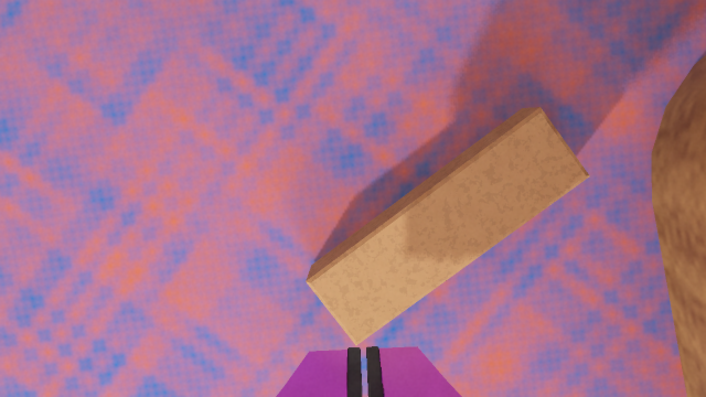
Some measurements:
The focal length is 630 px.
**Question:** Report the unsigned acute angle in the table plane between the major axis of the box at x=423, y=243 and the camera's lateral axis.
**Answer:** About 37 degrees

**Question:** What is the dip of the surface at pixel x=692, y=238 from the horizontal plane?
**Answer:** About 90 degrees

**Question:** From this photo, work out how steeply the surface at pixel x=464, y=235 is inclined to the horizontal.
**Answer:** About 0 degrees

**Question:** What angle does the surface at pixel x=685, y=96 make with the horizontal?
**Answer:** About 90 degrees

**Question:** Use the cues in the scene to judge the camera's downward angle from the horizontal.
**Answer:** About 83 degrees

